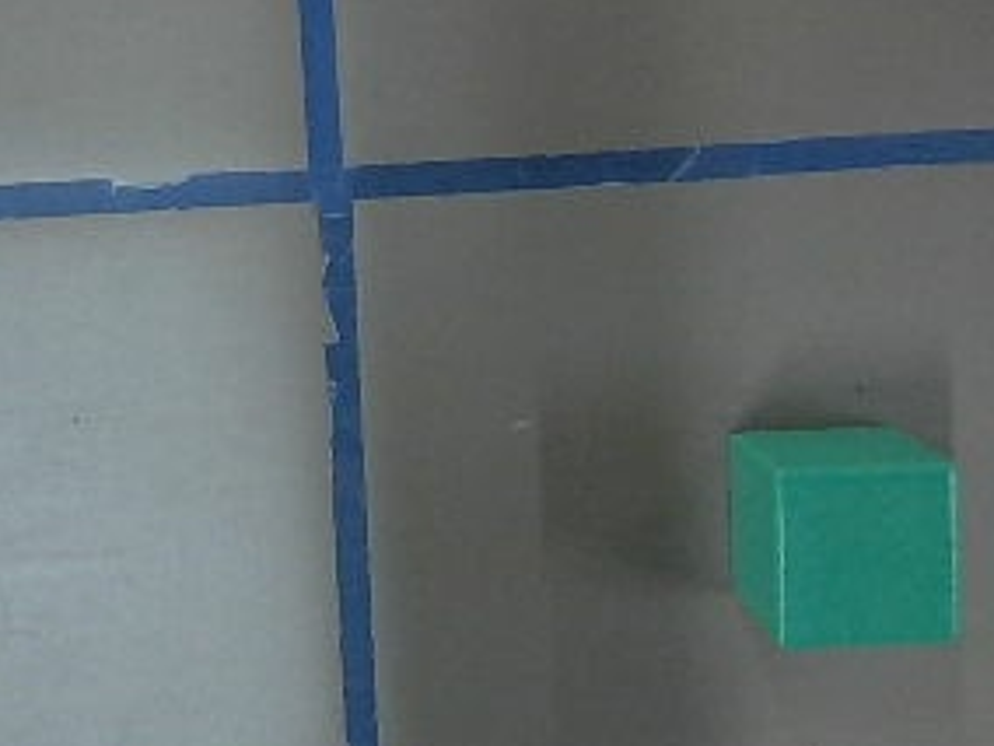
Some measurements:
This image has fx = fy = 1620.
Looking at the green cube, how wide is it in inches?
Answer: 2.4
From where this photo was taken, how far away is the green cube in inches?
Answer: 16.9
